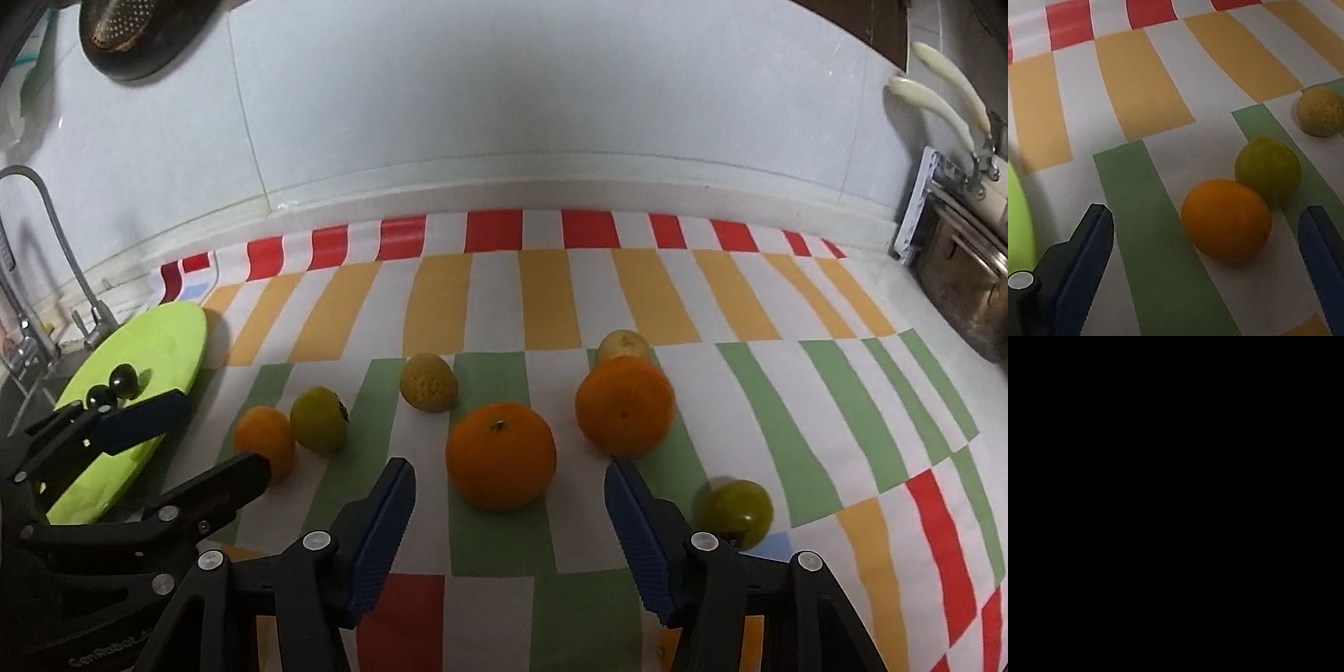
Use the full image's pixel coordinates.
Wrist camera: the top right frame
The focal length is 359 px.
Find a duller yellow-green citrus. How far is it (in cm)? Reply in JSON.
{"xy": [1268, 170], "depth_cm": 14.3}
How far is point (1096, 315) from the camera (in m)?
0.118
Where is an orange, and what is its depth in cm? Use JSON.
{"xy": [1226, 219], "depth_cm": 12.4}
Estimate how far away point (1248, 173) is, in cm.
14.3
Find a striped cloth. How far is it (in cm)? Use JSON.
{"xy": [1152, 85], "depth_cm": 21.4}
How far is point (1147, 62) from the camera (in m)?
0.231
